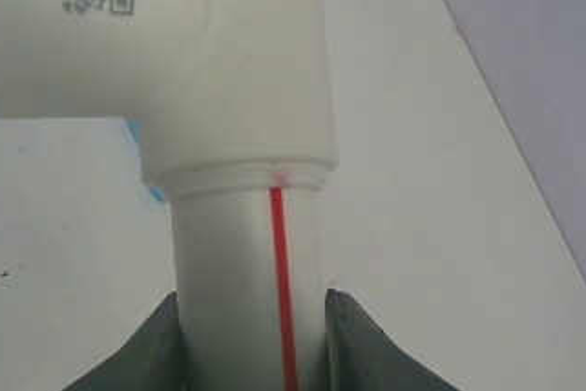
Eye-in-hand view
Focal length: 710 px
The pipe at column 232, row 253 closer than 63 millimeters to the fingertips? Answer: yes
